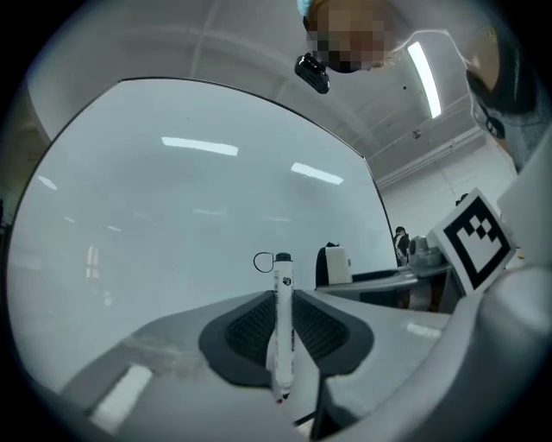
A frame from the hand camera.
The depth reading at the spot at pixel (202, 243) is 152 millimeters.
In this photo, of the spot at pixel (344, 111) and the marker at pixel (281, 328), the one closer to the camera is the marker at pixel (281, 328).
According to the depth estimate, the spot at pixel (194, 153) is 175 millimeters from the camera.
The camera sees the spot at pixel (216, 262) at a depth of 154 millimeters.
